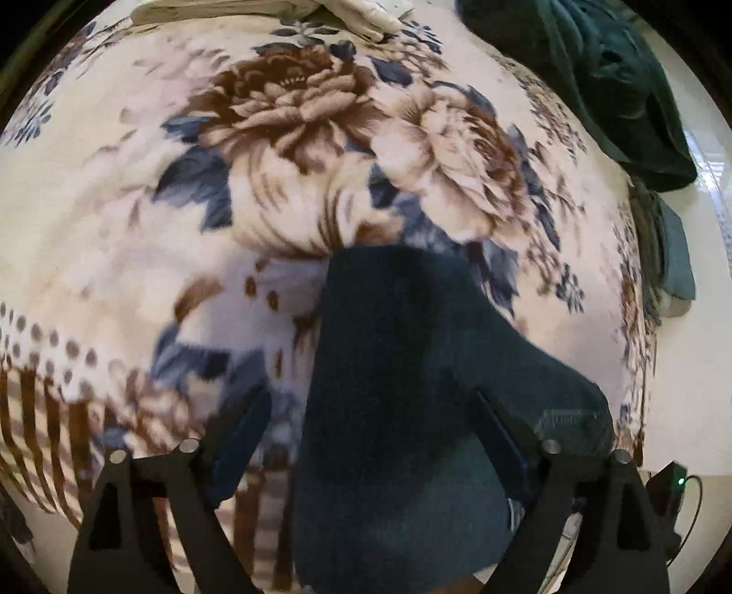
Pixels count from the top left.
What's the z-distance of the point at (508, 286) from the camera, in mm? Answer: 221 millimetres
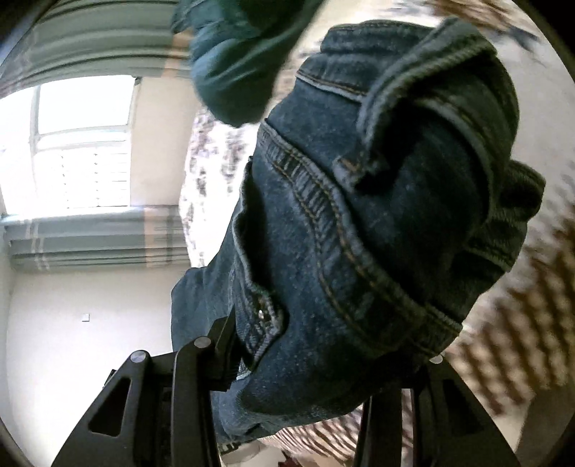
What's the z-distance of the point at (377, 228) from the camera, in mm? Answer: 57 millimetres
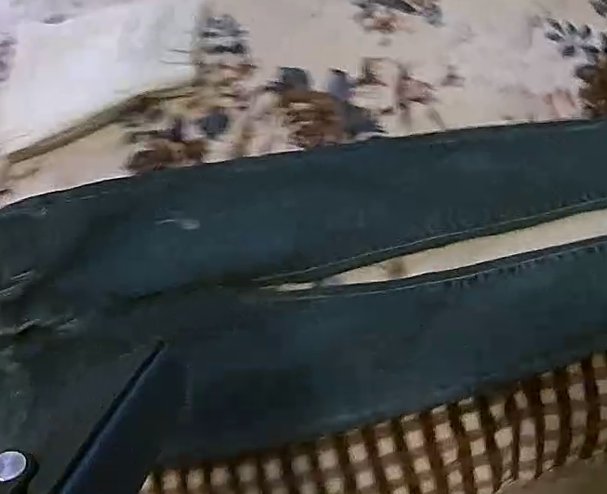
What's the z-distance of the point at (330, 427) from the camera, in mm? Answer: 581 millimetres
